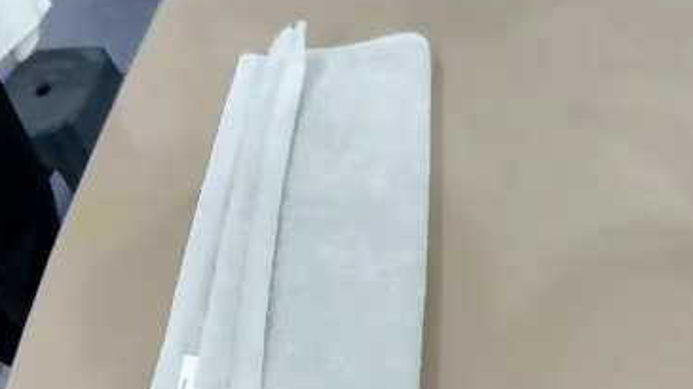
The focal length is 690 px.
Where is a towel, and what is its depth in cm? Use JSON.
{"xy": [285, 378], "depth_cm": 40.3}
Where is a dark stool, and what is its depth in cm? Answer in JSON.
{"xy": [63, 90], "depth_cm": 129.5}
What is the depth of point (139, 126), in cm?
53.6
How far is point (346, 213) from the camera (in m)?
0.47
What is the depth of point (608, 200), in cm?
46.1
